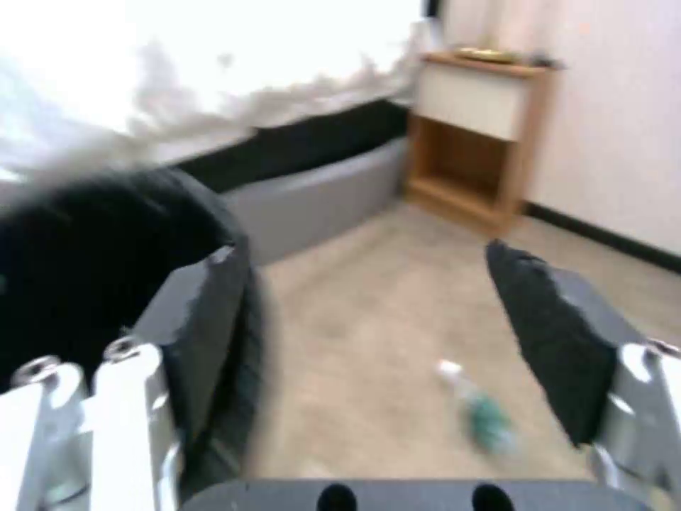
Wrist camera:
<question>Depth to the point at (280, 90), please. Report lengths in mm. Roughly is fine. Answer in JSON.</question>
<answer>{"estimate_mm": 835}</answer>
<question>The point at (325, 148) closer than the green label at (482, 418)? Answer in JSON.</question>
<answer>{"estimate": false}</answer>
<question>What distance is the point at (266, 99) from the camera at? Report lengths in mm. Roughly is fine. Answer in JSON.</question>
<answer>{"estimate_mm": 816}</answer>
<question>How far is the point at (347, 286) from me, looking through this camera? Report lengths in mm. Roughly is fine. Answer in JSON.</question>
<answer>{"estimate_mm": 966}</answer>
